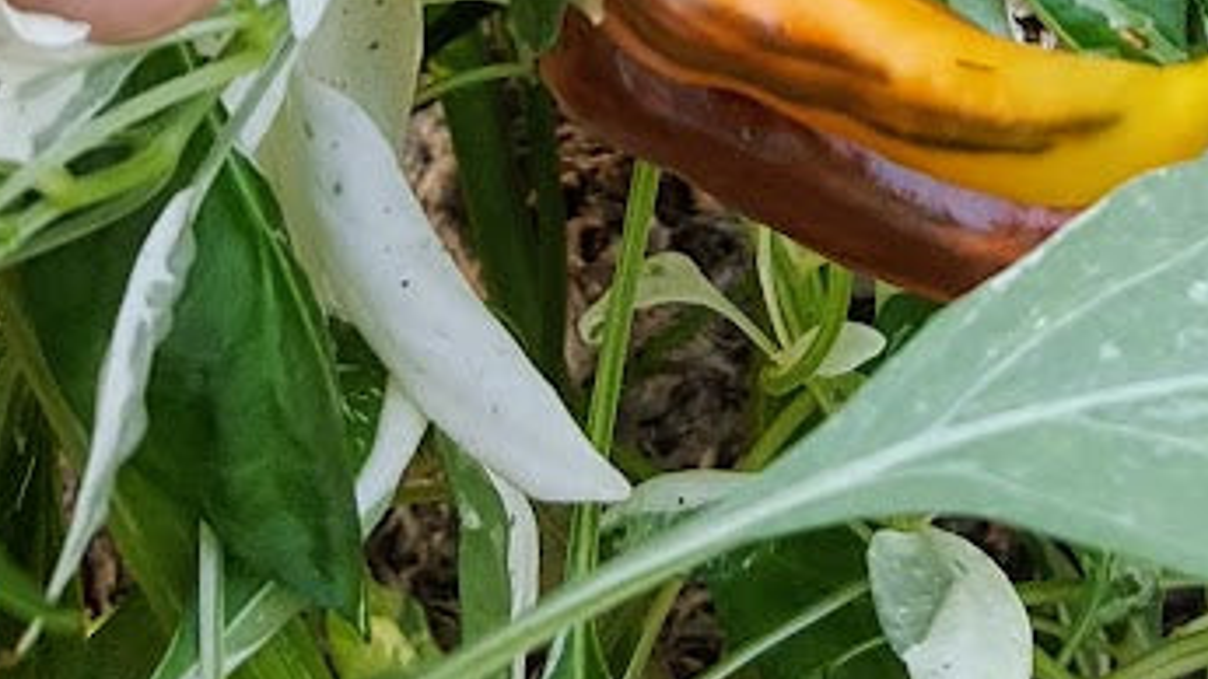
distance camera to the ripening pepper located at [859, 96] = 12 inches
